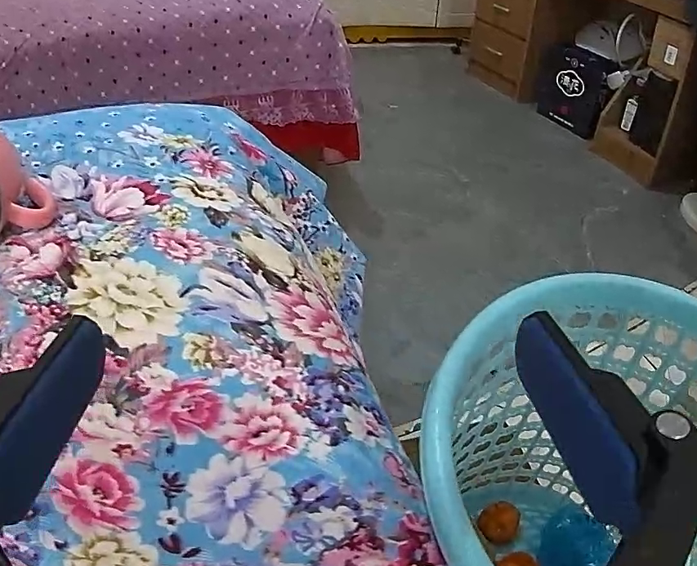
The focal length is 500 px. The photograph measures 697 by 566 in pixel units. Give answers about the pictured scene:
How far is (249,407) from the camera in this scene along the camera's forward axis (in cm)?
21.8

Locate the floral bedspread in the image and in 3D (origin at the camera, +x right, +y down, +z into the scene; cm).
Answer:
(185, 444), at (-6.6, 7.0, 19.8)

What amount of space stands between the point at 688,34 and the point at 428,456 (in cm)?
157.5

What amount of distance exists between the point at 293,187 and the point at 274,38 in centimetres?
64.4

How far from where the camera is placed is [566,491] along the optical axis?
39.7cm

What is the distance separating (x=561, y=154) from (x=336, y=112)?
948mm

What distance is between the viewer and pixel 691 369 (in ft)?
0.956

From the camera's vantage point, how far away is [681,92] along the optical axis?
48.96 inches

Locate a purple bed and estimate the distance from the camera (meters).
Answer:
[22,44], 0.732 meters

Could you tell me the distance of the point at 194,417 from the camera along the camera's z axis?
209 millimetres

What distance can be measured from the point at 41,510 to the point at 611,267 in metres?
1.254

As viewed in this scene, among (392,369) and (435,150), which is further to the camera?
(435,150)

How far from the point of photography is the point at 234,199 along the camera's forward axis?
33.8cm

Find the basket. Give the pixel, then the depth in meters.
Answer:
[618,293], 0.298 meters

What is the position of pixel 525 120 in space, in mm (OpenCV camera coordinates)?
(700, -602, 1806)

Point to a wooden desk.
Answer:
(561, 3)

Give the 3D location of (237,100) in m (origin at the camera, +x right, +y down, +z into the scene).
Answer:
(-0.226, -0.367, 0.963)

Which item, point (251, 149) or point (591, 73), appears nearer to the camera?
point (251, 149)

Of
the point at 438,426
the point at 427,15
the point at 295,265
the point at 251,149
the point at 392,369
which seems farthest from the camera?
the point at 427,15

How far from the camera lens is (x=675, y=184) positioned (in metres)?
1.489

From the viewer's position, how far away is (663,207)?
1.378 metres
